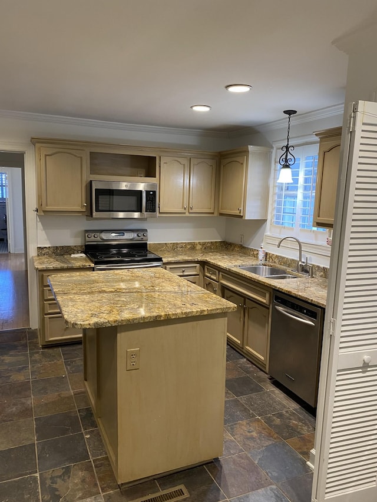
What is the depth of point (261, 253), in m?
4.391
